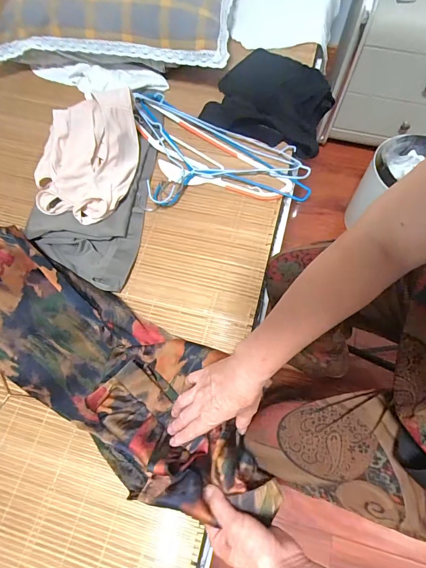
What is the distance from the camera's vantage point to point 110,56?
72.2cm

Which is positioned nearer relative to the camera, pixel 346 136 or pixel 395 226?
pixel 395 226

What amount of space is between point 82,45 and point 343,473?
90.2cm

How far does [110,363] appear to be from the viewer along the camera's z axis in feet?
1.739

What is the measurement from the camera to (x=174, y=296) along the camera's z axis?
1.900 ft

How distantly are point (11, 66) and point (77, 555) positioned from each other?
3.236ft

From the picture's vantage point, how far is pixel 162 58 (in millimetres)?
711

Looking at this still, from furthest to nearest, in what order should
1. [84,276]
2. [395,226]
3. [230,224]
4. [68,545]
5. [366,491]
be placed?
[230,224] → [84,276] → [68,545] → [366,491] → [395,226]

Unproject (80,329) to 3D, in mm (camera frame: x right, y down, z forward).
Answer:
(-216, 74, 551)

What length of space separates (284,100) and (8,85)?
0.636 metres

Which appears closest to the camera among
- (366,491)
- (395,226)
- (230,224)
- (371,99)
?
(395,226)

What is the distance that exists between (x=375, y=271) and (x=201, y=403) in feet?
0.883

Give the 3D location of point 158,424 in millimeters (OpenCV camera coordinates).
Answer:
(-79, 204, 489)

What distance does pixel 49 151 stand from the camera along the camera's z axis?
62.6cm

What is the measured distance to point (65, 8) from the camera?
28.54 inches

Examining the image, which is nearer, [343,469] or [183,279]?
[343,469]

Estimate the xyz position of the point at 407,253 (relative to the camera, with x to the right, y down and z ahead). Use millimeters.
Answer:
(182, -28, 316)

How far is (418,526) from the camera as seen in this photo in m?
0.365

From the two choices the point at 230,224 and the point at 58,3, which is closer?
the point at 230,224

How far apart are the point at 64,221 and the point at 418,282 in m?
0.572

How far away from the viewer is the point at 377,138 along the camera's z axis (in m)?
1.110

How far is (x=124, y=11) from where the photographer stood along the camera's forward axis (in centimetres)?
69.9

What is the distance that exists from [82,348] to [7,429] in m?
0.157
